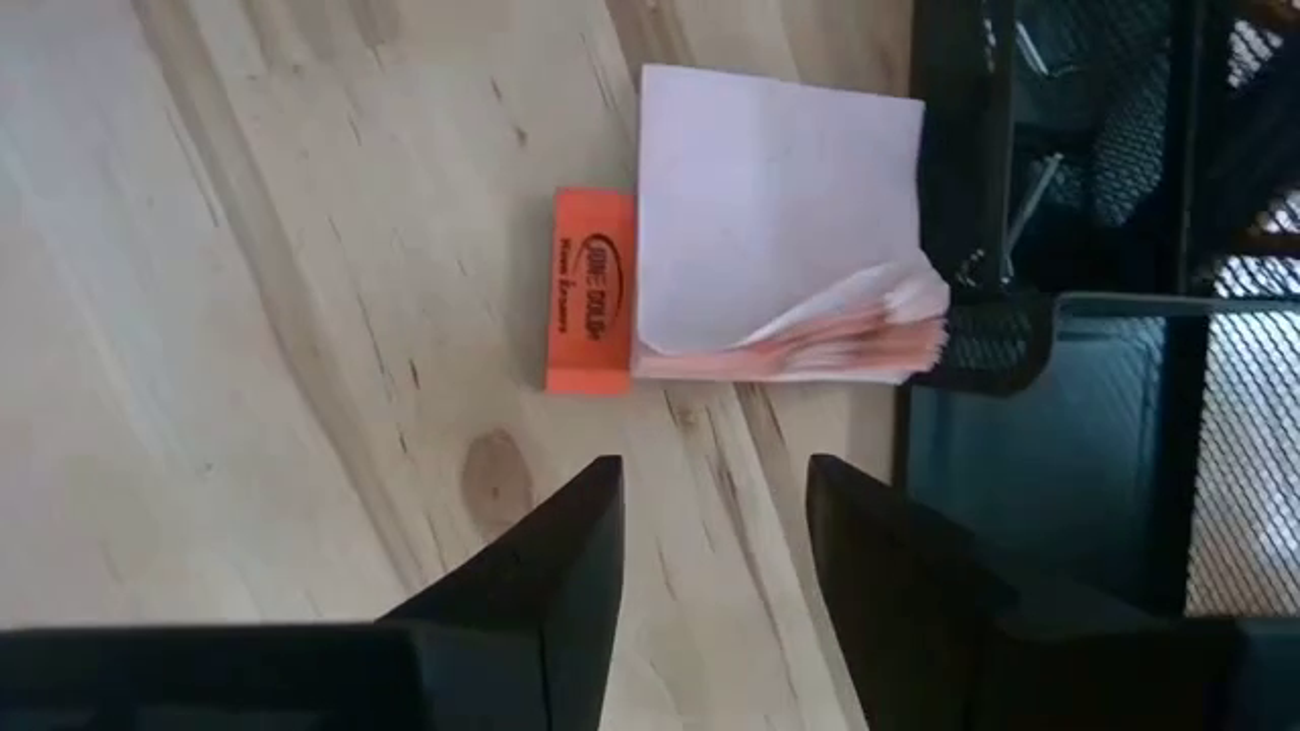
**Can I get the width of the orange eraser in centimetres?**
Something like 1.8cm.

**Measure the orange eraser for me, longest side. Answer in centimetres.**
close to 4.7cm

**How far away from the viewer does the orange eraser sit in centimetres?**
Approximately 15.3cm.

